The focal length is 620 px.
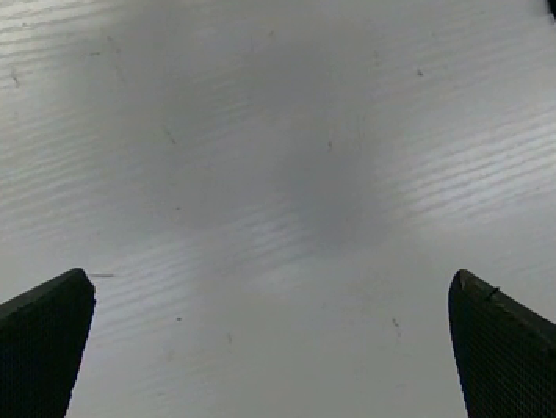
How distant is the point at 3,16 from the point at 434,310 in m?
0.236

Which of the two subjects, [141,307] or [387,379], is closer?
[141,307]

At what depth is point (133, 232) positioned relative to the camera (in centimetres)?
26.7

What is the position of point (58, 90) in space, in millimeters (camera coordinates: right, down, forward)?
(-85, -46, 241)

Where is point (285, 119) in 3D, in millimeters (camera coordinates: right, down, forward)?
(3, -38, 264)

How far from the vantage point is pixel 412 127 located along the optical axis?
277 mm

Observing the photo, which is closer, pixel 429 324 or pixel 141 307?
pixel 141 307

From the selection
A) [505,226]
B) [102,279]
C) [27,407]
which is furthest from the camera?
[505,226]

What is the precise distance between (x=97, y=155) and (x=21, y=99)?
0.117ft

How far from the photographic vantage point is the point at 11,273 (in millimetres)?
262

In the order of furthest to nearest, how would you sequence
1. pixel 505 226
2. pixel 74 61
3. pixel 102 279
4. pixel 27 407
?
pixel 505 226 → pixel 102 279 → pixel 74 61 → pixel 27 407

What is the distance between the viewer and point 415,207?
291 mm

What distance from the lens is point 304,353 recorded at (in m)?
0.306

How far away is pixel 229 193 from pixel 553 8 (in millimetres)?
165

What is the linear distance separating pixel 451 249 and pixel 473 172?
4.0 cm

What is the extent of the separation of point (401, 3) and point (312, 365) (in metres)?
0.176

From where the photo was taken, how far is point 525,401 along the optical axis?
0.097m

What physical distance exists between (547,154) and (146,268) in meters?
0.198

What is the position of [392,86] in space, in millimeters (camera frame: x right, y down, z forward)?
(50, -53, 269)

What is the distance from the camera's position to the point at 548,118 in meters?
0.290

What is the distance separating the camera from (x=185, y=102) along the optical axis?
0.253m

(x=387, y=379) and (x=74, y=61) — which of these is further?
(x=387, y=379)

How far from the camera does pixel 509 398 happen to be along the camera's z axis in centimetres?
10.4
